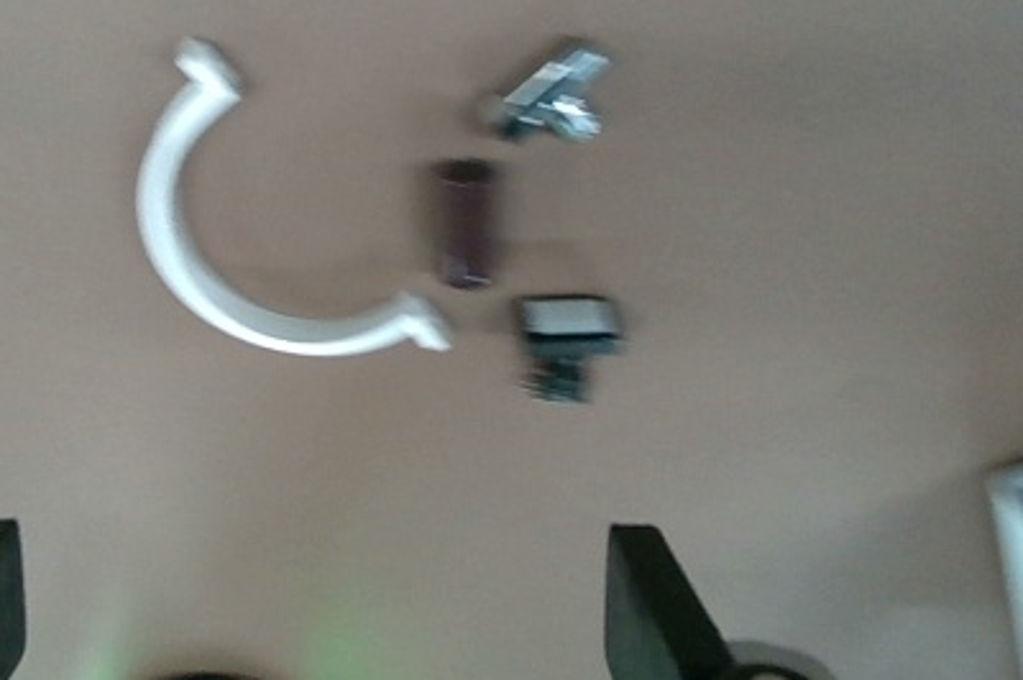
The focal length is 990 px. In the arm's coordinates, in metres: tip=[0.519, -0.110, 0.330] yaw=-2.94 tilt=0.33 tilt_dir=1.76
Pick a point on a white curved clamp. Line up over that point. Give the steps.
White curved clamp: at (210, 93)
Spot straight below the gripper: (353, 46)
Error right in the picture ≈ -0.068 m
Error up in the picture ≈ -0.017 m
Picture right, in the arm's axes = (cos(yaw), sin(yaw)) = (cos(-2.94), sin(-2.94)) = (-0.980, -0.200)
Picture up, in the arm's axes = (-sin(yaw), cos(yaw)) = (0.200, -0.980)
Move = error right * picture right + error up * picture up = -0.068 * (-0.980, -0.200) + (-0.017) * (0.200, -0.980) = (0.063, 0.030) m
Target = tip + move = (0.519, -0.110) + (0.063, 0.030) = (0.582, -0.080) m
Distance to move = sqrt(0.063^2 + 0.030^2) = 0.070 m
Lined up before the move (within 0.02 m)? 0.070 >= 0.02, so no
